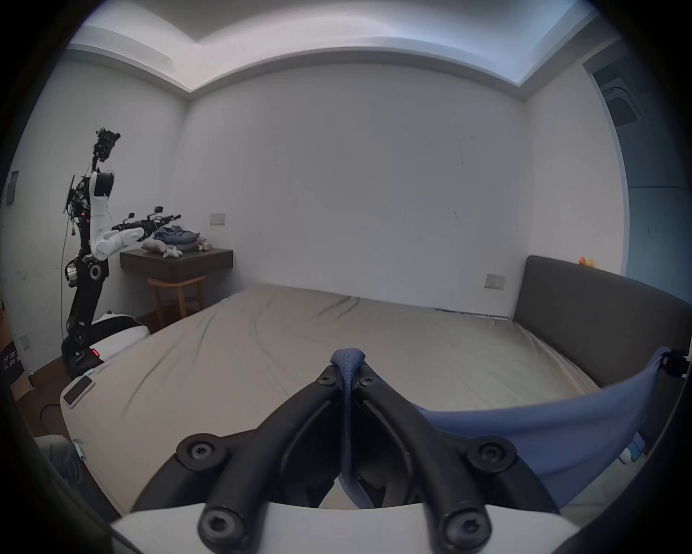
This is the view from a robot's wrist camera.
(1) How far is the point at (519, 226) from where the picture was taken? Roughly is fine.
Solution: Approx. 1.1 meters.
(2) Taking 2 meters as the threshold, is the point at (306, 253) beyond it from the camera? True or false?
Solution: False.
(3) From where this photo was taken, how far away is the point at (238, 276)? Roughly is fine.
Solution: Approx. 1.5 meters.
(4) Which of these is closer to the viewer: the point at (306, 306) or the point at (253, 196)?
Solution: The point at (306, 306).
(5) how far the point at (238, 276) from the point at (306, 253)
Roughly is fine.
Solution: Approx. 0.6 meters.
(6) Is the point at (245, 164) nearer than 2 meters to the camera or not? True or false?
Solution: True.
